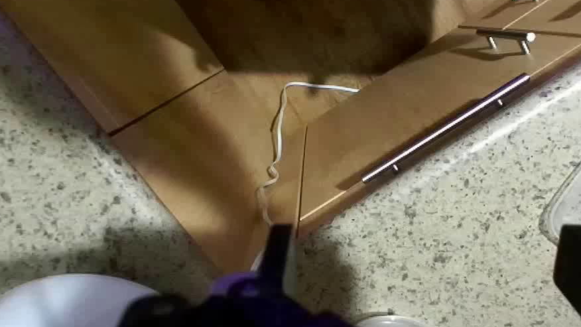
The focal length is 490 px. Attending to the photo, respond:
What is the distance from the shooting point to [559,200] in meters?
0.445

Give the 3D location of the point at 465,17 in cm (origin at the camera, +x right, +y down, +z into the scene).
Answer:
(46.3, -38.6, 127.3)

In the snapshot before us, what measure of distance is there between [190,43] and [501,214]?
85.8 centimetres

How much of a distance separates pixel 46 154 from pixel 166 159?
0.126 metres

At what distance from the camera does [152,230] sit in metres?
0.472

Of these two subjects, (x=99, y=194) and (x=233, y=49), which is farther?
(x=233, y=49)

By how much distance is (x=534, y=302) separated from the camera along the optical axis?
477 mm

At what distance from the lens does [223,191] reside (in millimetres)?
655

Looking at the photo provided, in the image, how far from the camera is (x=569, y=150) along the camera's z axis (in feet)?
1.416

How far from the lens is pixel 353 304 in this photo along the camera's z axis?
1.591 ft

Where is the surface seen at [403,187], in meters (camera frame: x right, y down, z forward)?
(0.107, 0.023, 0.452)

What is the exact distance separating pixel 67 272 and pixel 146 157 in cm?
13.4

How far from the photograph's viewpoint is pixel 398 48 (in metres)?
1.305

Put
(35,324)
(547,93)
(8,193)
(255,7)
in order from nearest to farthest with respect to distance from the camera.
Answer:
(35,324) < (547,93) < (8,193) < (255,7)

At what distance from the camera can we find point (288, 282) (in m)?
0.140

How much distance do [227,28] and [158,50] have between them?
0.502 m

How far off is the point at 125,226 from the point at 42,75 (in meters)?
0.149

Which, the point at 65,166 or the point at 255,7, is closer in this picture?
the point at 65,166

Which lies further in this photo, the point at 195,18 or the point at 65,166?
the point at 195,18

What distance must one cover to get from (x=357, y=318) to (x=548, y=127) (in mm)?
262

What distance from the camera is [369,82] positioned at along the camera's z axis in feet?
4.360

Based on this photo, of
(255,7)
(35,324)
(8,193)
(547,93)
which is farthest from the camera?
(255,7)

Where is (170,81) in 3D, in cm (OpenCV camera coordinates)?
(-18.3, -12.4, 77.3)
